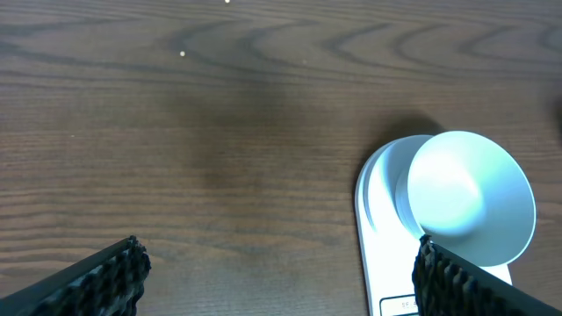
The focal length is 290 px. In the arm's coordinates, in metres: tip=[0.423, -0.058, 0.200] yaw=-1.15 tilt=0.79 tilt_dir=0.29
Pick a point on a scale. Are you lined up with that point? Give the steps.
Scale: pixel (389, 244)
Where the gripper would land if lowered straight down: (255, 256)
Error right in the picture ≈ 0.130 m
Error up in the picture ≈ 0.012 m
Picture right, in the arm's axes = (cos(yaw), sin(yaw)) = (cos(-1.15), sin(-1.15)) = (0.408, -0.913)
Picture up, in the arm's axes = (-sin(yaw), cos(yaw)) = (0.913, 0.408)
Move = error right * picture right + error up * picture up = 0.130 * (0.408, -0.913) + 0.012 * (0.913, 0.408) = (0.064, -0.114) m
Goal = tip + move = (0.423, -0.058) + (0.064, -0.114) = (0.487, -0.172) m
Length of the move = sqrt(0.064^2 + (-0.114)^2) = 0.131 m
Lined up (within 0.02 m)? 0.131 >= 0.02, so no
